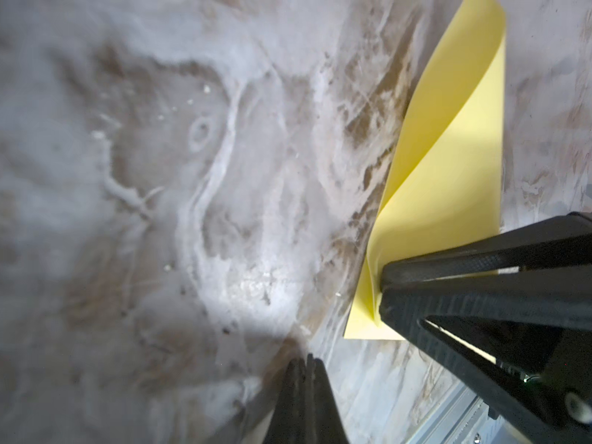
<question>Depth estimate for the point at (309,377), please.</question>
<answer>8.0 cm</answer>
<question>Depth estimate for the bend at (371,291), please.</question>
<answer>11.4 cm</answer>
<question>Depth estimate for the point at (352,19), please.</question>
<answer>9.0 cm</answer>
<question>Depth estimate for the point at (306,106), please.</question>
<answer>8.4 cm</answer>
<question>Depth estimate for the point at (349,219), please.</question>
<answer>10.2 cm</answer>
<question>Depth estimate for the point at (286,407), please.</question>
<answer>6.9 cm</answer>
